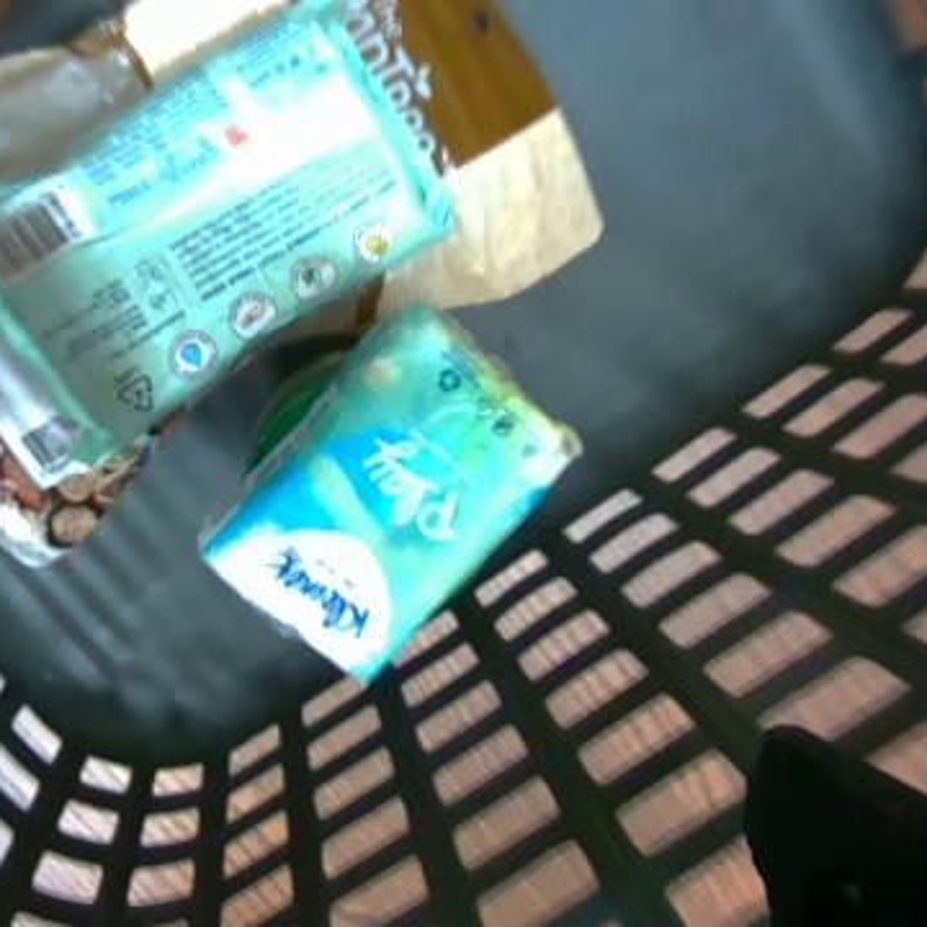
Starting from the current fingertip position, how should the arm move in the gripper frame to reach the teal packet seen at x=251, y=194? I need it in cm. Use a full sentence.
In the end effector's own frame, reaching the teal packet seen at x=251, y=194 takes a move of 2.4 cm left, 3.9 cm up and 15.7 cm forward.
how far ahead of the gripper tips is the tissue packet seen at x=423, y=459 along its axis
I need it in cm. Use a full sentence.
Moving straight along its axis, the tool tip reaches the level of the tissue packet seen at x=423, y=459 after 9.2 cm.
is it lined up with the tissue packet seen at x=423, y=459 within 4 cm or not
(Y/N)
Y
